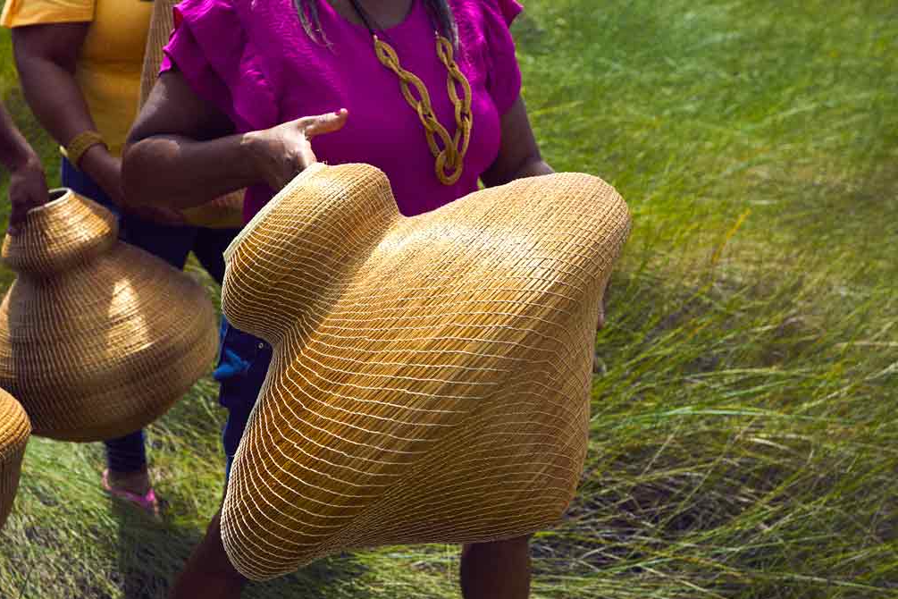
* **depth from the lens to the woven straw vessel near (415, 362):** 1.91 m.
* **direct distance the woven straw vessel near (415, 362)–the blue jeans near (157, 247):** 1.28 m.
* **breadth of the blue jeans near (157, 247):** 0.38 m.
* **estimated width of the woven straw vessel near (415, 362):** 0.66 m.
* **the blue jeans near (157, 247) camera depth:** 3.09 m.
